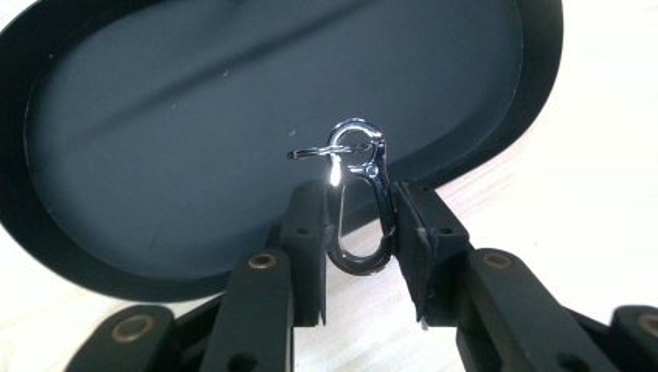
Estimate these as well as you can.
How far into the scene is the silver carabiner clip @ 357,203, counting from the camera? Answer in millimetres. about 201 mm
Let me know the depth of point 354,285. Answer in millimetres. about 205 mm
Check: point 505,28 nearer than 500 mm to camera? yes
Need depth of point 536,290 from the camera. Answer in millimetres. about 63 mm
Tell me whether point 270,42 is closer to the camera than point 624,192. yes
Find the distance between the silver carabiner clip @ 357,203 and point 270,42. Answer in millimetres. about 104 mm
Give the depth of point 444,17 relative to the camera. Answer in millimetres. about 203 mm
